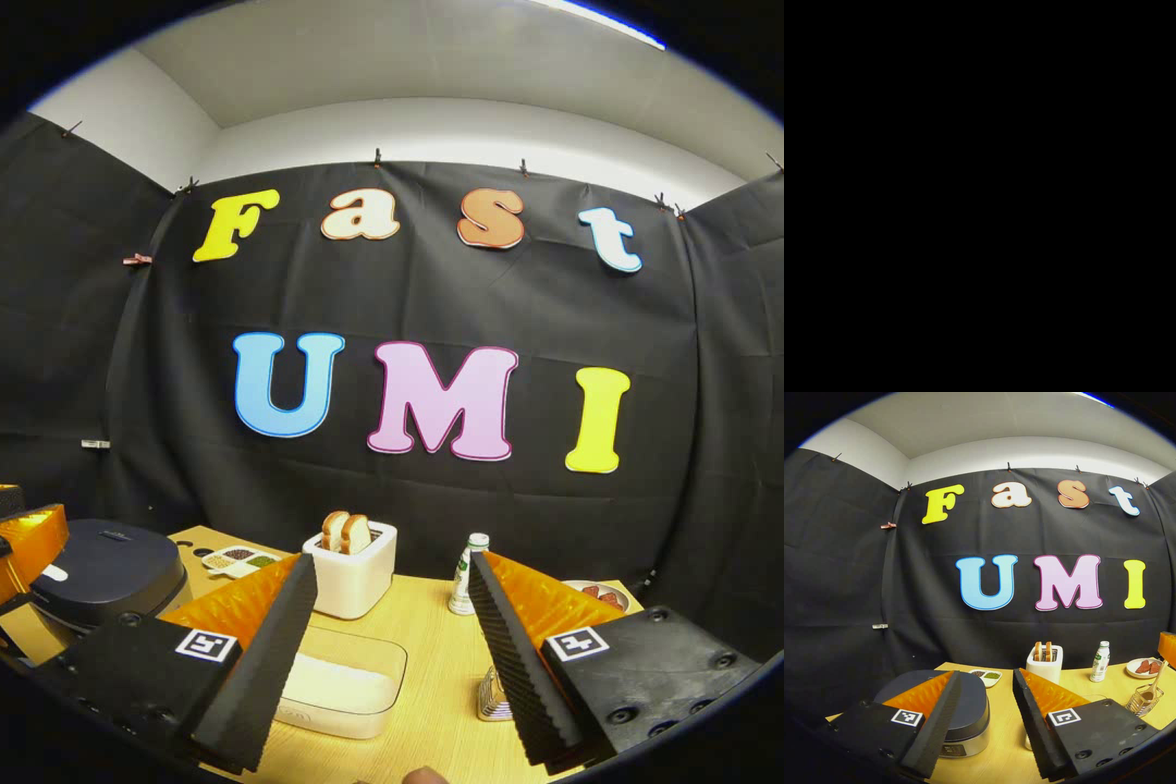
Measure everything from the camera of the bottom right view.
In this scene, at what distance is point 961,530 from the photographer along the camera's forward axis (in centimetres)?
95.1

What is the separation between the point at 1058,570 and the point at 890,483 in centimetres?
142.4

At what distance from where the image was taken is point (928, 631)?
945 millimetres

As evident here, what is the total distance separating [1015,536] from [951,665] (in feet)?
2.87

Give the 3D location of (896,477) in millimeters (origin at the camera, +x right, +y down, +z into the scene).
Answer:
(-721, -1061, 1066)

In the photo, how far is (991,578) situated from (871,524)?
866mm

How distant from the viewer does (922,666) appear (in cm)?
94.6

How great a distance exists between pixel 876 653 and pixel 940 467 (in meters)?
1.58

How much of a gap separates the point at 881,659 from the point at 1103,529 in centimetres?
157.8

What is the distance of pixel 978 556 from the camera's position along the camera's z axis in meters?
0.92

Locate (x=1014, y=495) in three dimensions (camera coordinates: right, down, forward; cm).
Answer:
(19.7, -63.4, 89.4)

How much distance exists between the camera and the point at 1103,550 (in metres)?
0.73

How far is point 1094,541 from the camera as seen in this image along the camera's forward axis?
74.8 centimetres

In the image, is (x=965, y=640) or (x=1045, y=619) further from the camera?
(x=965, y=640)

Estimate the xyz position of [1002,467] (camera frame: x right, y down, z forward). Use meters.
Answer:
(0.142, -0.965, 0.946)

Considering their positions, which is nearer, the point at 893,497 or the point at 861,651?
the point at 861,651

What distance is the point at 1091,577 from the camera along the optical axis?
29.35 inches

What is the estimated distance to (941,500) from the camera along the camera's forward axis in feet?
3.26

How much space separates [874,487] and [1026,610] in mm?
1344

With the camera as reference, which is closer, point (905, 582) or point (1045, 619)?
point (1045, 619)

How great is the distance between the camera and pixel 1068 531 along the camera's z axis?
793mm
